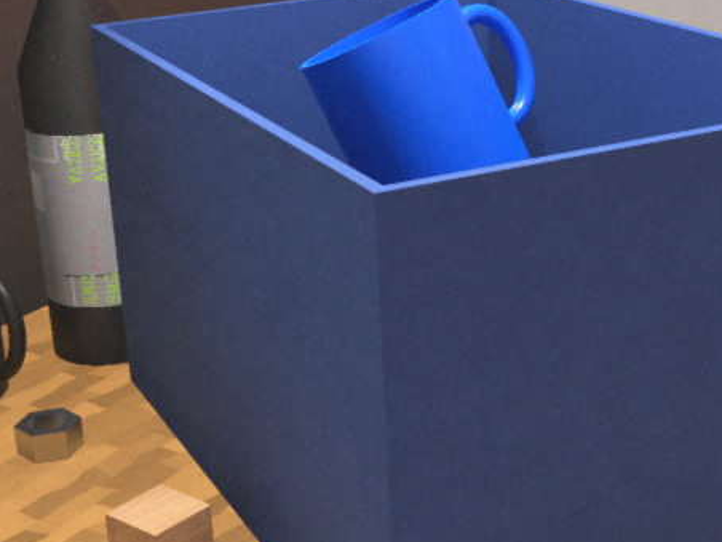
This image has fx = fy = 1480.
Measured from the camera, the spot at pixel column 222, row 376 is 72.9 centimeters away.
The distance of the bottle seen at column 71, row 130 from the spot at pixel column 411, row 37 is about 27.2 centimeters.
The spot at pixel column 211, row 536 and the spot at pixel column 270, row 213 are 17.2 centimeters apart.
The direct distance between the spot at pixel column 580, row 232 and the spot at pixel column 61, row 93 works out to 42.4 centimeters.
The distance from the camera to the bottle seen at column 71, row 130 is 88.6 centimeters.
